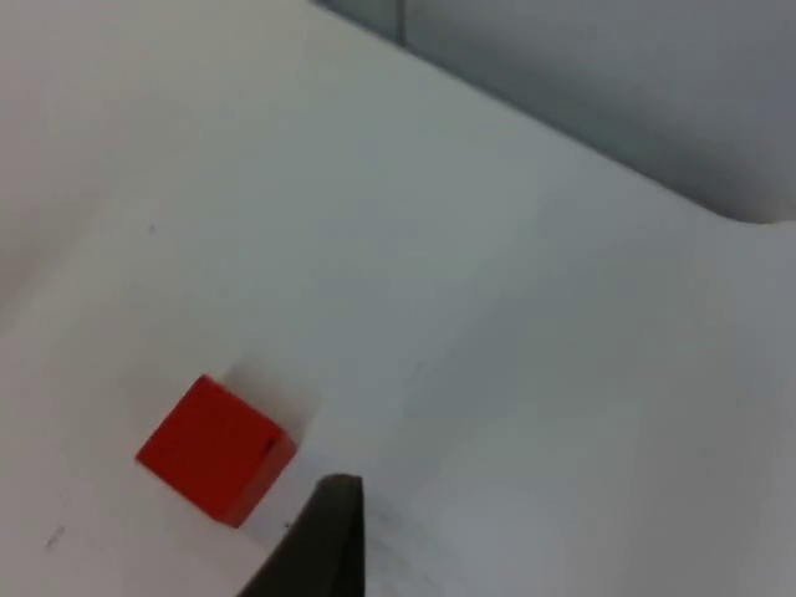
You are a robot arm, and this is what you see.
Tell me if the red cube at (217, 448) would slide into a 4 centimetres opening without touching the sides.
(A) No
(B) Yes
A
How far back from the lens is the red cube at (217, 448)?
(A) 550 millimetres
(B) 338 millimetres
B
